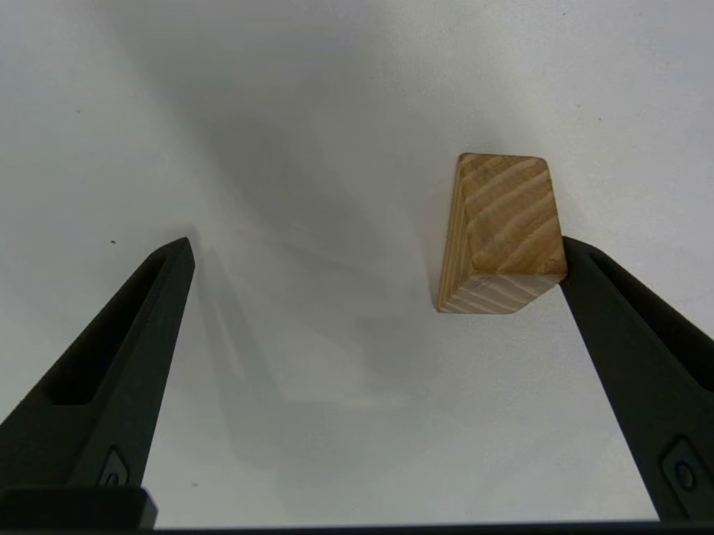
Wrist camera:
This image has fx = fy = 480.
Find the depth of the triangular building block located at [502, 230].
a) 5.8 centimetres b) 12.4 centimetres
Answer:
b
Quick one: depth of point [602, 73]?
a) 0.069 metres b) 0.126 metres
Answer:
b
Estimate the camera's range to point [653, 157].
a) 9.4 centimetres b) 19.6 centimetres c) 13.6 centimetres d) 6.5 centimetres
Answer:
c
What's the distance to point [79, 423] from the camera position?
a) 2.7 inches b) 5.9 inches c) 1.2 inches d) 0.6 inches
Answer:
a
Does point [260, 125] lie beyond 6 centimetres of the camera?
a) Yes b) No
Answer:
a
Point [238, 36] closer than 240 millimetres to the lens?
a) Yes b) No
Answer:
a
